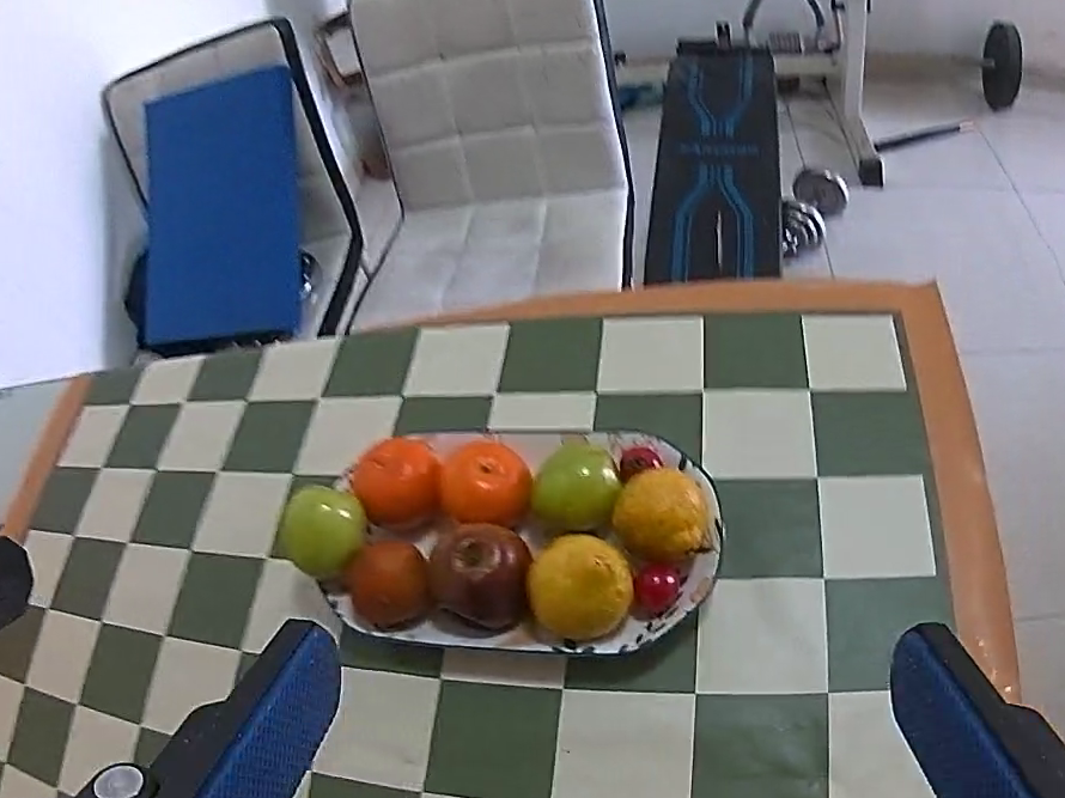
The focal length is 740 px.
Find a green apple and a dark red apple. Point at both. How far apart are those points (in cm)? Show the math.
Green apple: at (321, 528), depth ≈ 43.9 cm
Dark red apple: at (481, 565), depth ≈ 42.1 cm
Gap across the image ≈ 10.9 cm
Depth gap = 43.9 − 42.1 = 1.8 cm
Straight-line distance = √(gap across the image² + depth gap²) = √(10.9² + 1.8²) = 11.0 cm
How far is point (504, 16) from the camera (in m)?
0.980
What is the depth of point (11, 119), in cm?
80.6
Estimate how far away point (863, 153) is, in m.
1.799
